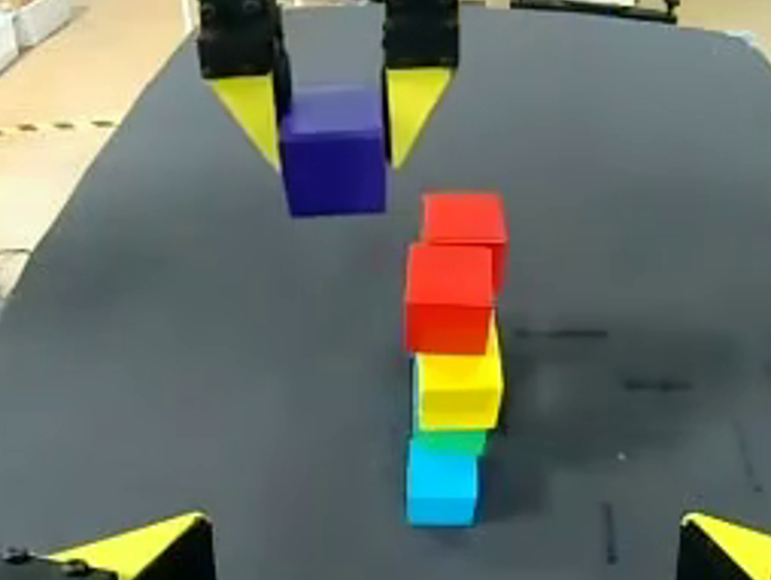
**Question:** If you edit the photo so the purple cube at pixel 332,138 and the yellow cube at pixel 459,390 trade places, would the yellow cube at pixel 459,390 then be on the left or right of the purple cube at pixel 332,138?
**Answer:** left

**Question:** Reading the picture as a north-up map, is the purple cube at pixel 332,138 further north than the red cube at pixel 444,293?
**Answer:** yes

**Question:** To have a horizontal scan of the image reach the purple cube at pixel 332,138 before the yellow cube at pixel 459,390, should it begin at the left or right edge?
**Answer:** left

